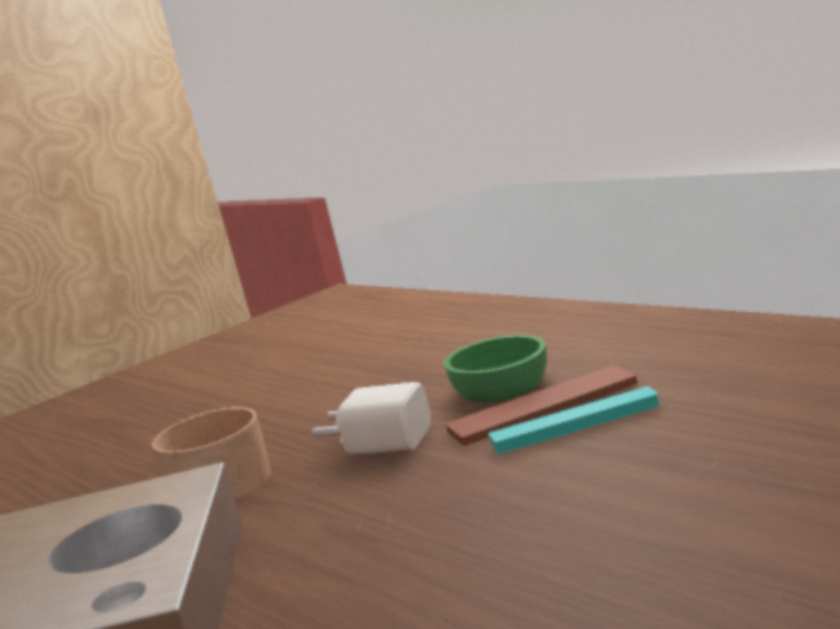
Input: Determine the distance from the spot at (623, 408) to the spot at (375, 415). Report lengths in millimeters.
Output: 111 millimetres
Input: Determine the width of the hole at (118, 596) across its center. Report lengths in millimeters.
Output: 17 millimetres
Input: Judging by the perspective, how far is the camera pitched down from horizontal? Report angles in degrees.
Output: 15 degrees
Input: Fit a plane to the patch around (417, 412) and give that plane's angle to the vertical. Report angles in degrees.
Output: 0 degrees
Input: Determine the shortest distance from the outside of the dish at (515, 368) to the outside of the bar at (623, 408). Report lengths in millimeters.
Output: 44 millimetres
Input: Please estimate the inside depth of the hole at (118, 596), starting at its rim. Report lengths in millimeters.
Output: 3 millimetres
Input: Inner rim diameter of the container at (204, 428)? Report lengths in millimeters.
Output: 45 millimetres
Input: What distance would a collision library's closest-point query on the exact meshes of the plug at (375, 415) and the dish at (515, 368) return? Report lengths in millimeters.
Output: 22 millimetres
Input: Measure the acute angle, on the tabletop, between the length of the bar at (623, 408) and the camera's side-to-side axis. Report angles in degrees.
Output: 12 degrees
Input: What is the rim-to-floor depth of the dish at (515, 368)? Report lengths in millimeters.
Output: 16 millimetres
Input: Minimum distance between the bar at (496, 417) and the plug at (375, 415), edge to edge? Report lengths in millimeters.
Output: 10 millimetres
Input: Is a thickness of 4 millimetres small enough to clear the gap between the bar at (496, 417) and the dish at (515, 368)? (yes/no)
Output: yes
